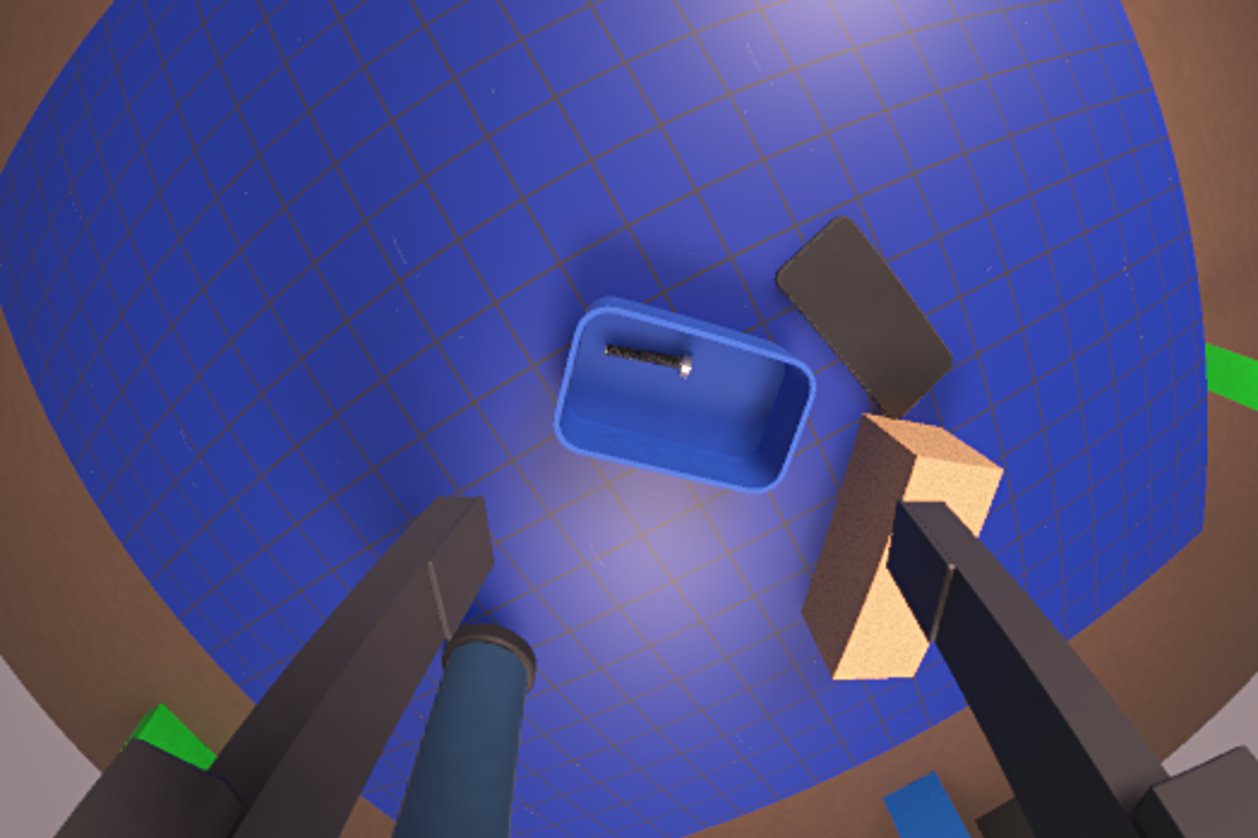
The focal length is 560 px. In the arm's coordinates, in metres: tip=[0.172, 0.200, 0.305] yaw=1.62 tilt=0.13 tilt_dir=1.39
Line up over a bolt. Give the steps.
Bolt: pixel (654, 358)
Where the gripper would land: (643, 340)
Offset right in the image: about 0.006 m
Offset up in the image: about -0.011 m
Image right, in the arm's axes = (cos(yaw), sin(yaw)) = (cos(1.62), sin(1.62)) = (-0.049, 0.999)
Image up, in the arm's axes = (-sin(yaw), cos(yaw)) = (-0.999, -0.049)
Move = offset right * image right + offset up * image up = 0.006 * (-0.049, 0.999) + (-0.011) * (-0.999, -0.049) = (0.011, 0.007) m
Target = tip + move = (0.172, 0.200) + (0.011, 0.007) = (0.183, 0.207) m
Length of the move = sqrt(0.011^2 + 0.007^2) = 0.013 m
Lined up before moving (within 0.02 m)? 0.013 < 0.02, so yes
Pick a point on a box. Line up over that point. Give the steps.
Box: pixel (858, 541)
Where the gripper would land: (643, 340)
Offset right in the image: about 0.158 m
Offset up in the image: about -0.146 m
Image right, in the arm's axes = (cos(yaw), sin(yaw)) = (cos(1.62), sin(1.62)) = (-0.049, 0.999)
Image up, in the arm's axes = (-sin(yaw), cos(yaw)) = (-0.999, -0.049)
Move = offset right * image right + offset up * image up = 0.158 * (-0.049, 0.999) + (-0.146) * (-0.999, -0.049) = (0.138, 0.165) m
Target = tip + move = (0.172, 0.200) + (0.138, 0.165) = (0.310, 0.365) m
Length of the move = sqrt(0.138^2 + 0.165^2) = 0.215 m
Lined up before moving (within 0.02 m)? 0.215 >= 0.02, so no
